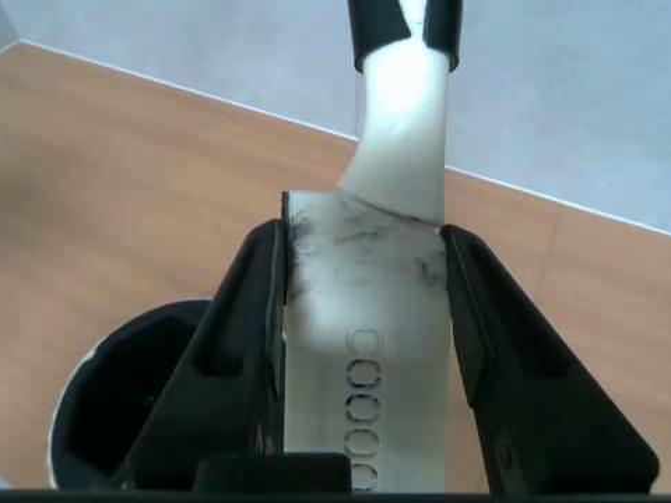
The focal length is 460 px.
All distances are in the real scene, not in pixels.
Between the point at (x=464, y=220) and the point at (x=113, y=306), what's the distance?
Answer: ~18.6in
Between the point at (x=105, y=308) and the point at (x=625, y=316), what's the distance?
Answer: ~25.1in
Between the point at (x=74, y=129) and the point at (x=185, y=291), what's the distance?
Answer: ~18.0in
